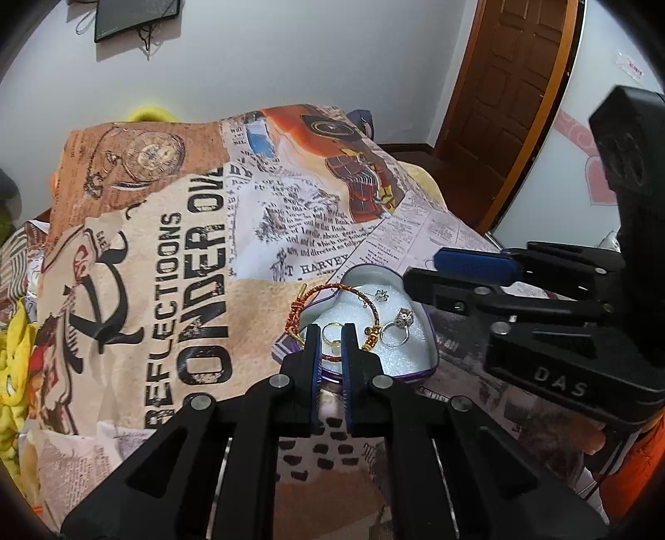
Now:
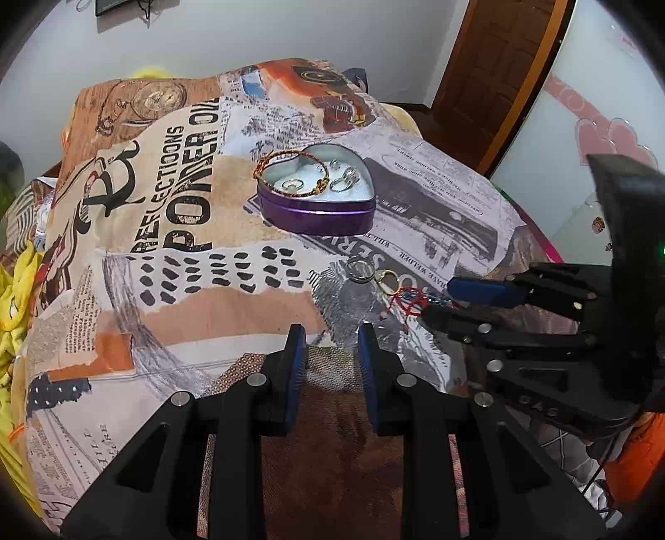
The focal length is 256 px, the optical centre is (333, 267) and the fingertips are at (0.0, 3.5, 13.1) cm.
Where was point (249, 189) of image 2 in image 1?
[275, 325]
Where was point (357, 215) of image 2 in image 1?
[419, 381]
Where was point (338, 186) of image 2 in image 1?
[391, 335]
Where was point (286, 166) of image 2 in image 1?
[325, 303]
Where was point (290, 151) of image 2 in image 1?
[326, 280]
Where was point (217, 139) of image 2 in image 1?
[225, 240]
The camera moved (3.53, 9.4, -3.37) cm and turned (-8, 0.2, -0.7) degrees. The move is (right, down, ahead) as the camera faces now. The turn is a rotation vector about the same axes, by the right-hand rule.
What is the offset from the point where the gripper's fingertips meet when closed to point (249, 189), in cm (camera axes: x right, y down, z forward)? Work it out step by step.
Same point in image 1: (275, 325)
Lens distortion: too large to triangulate
Estimated depth ≈ 23.2 cm
Right of the camera ≈ -8.2 cm
Down from the camera ≈ -7.7 cm
Offset = (right, down, depth) - fingertips = (-8.2, -7.7, 23.2) - (0.0, 3.5, 13.1) = (-8.2, -11.2, 10.1) cm
Would closing now pinch that exact spot? no
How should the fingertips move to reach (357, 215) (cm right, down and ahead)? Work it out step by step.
Same point in image 1: (419, 381)
Lens distortion: too large to triangulate
Estimated depth ≈ 19.2 cm
Right of the camera = (x - centre x) × depth / focal length = (357 - 333) × 19.2 / 256 = 1.8 cm
Down from the camera = (y - centre y) × depth / focal length = (215 - 267) × 19.2 / 256 = -3.9 cm
Offset = (right, down, depth) - fingertips = (1.8, -3.9, 19.2) - (0.0, 3.5, 13.1) = (1.8, -7.4, 6.1) cm
Would closing now pinch that exact spot? no
